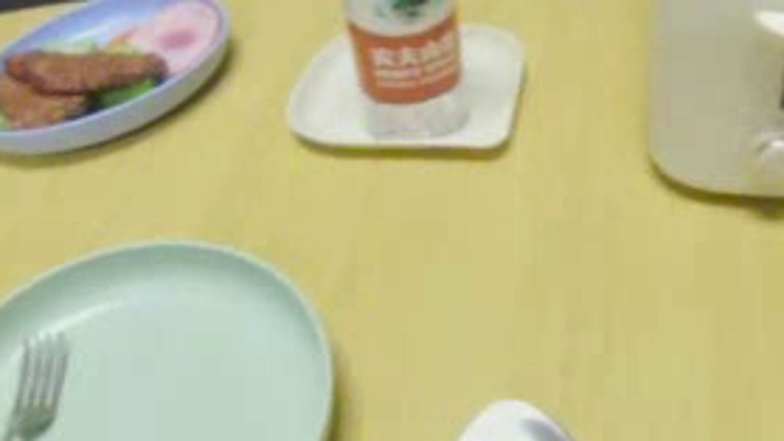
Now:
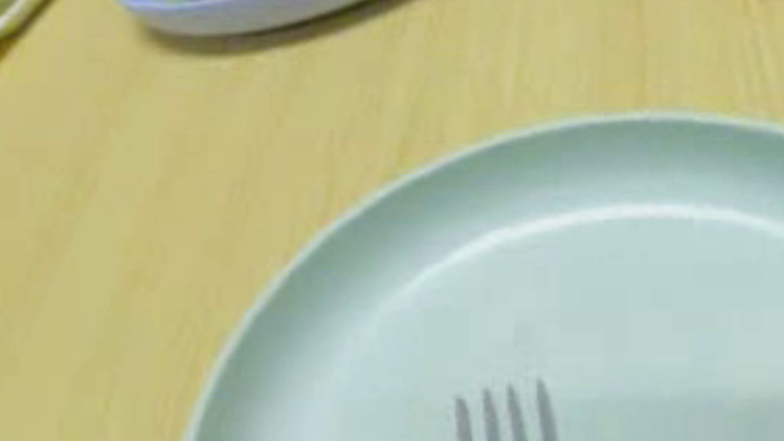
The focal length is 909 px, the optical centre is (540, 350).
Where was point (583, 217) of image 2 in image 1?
[144, 303]
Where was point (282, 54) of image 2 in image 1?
[51, 173]
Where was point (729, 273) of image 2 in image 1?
[202, 341]
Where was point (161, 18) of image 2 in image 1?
out of view
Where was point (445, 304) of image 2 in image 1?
[63, 345]
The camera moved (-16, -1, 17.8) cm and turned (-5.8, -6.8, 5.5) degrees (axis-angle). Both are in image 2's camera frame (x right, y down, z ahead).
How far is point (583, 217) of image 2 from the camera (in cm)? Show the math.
In image 1: (144, 303)
Lens distortion: too large to triangulate
Depth by eye ≈ 25.2 cm
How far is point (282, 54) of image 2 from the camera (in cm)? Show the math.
In image 1: (51, 173)
Lens distortion: too large to triangulate
Depth by eye ≈ 35.6 cm
